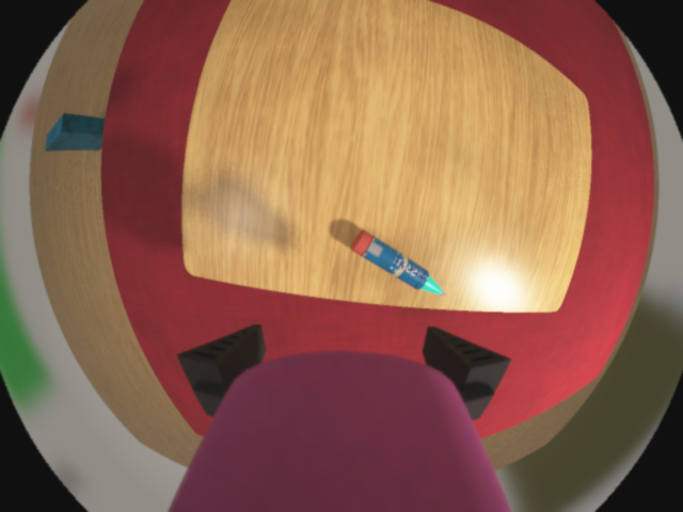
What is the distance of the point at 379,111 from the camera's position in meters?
0.136

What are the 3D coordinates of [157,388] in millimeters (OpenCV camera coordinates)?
(-1663, 1200, 1277)

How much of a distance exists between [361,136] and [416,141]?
4.1cm

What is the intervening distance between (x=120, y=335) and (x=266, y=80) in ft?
7.178

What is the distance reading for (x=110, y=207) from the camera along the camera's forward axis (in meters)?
0.154

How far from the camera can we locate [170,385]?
230mm

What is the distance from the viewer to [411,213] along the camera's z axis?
6.19 inches

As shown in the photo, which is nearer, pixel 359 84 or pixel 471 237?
pixel 359 84

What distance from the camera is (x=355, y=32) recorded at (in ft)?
0.375

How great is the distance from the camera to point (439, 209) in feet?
0.511

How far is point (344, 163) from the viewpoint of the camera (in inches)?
5.82

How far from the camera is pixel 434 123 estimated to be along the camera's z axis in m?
0.137

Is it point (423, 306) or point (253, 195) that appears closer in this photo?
point (253, 195)

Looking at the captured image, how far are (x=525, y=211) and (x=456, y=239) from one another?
8.2 cm

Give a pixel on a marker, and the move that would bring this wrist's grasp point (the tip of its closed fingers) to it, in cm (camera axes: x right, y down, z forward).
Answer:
(394,262), offset (3.5, -3.9, 4.2)

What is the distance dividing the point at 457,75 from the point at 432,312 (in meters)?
0.206

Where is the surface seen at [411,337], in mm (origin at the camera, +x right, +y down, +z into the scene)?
(64, 75, 190)
